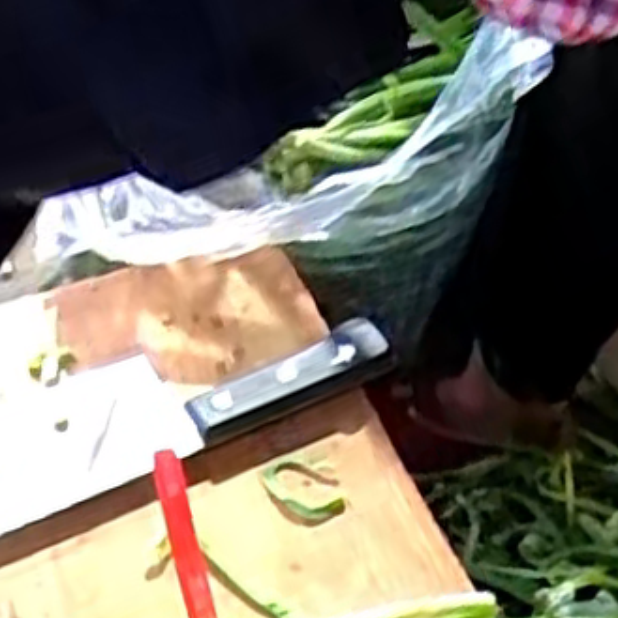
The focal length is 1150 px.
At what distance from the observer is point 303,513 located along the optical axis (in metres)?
0.488

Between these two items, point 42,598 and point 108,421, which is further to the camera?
point 108,421

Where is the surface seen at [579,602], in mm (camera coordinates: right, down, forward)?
(131, 143, 568)

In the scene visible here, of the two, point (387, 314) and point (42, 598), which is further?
point (387, 314)

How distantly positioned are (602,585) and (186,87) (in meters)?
0.386

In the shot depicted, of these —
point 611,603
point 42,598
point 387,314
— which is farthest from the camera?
point 387,314

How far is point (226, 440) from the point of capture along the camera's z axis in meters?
0.503

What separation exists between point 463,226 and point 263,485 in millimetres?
226

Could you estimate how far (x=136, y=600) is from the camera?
0.462 m

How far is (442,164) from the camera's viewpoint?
1.935 ft

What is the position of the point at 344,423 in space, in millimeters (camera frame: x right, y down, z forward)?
(16, 51, 516)

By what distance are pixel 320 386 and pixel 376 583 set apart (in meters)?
0.094

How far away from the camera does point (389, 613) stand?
0.418 metres

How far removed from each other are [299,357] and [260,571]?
10.2cm

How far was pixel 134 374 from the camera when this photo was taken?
531 mm

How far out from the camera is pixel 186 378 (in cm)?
53.4

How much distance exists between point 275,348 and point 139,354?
0.065 m

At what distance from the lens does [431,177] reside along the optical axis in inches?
23.14

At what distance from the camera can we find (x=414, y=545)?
47.8 cm

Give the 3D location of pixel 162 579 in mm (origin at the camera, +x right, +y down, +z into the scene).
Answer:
(-60, 110, 465)

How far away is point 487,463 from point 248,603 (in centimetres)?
32.4

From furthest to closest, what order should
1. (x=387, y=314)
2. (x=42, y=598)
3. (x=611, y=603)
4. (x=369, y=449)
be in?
(x=387, y=314)
(x=611, y=603)
(x=369, y=449)
(x=42, y=598)
